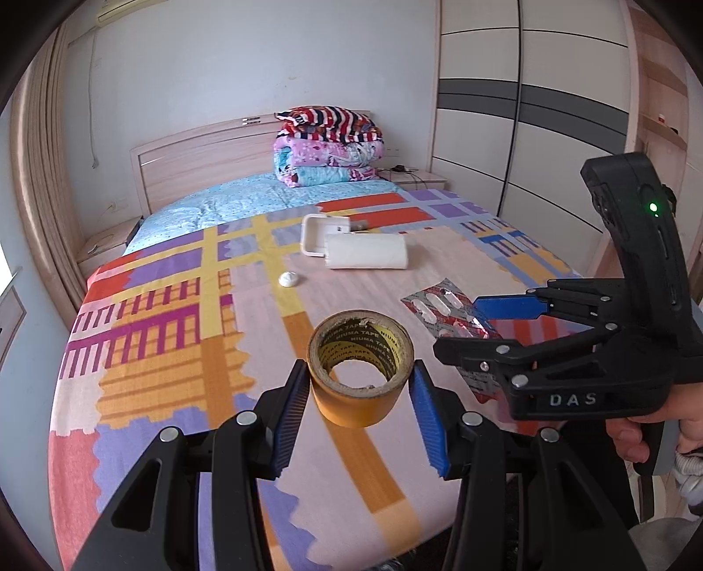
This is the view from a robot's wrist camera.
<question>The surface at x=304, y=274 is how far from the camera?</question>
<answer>It's roughly 28.8 cm from the lens.</answer>
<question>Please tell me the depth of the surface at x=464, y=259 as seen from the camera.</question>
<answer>The camera is 32.4 cm from the surface at x=464, y=259.</answer>
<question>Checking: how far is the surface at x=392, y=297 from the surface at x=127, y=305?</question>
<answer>Just about 30.7 cm.</answer>
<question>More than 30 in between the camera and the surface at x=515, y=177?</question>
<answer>yes</answer>
